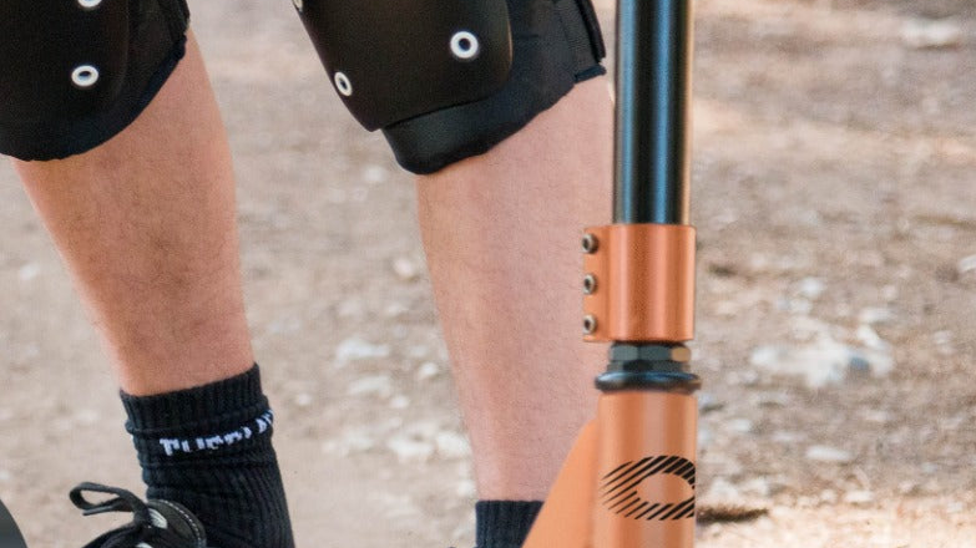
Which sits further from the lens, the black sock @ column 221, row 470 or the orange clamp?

black sock

